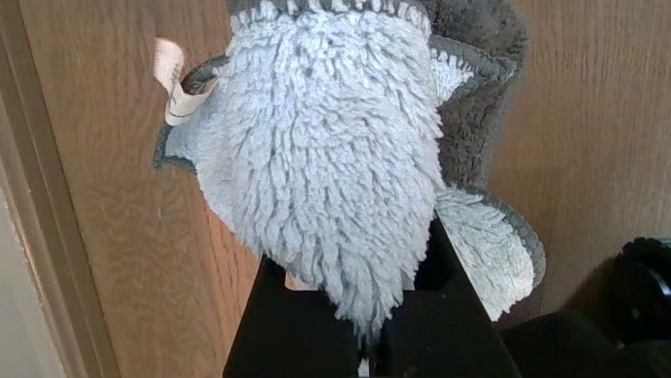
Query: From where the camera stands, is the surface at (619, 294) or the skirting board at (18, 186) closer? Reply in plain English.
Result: Weighing the surface at (619, 294) against the skirting board at (18, 186) for camera distance, the nearer is the skirting board at (18, 186).
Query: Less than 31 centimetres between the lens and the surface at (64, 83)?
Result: no
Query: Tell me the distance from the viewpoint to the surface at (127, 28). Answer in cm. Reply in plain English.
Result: Looking through the camera, the surface at (127, 28) is about 40.6 centimetres away.
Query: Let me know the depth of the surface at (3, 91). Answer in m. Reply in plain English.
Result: The camera is separated from the surface at (3, 91) by 0.389 metres.
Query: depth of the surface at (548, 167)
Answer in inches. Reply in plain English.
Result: The surface at (548, 167) is at a depth of 19.8 inches.
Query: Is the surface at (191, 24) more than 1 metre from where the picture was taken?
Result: no
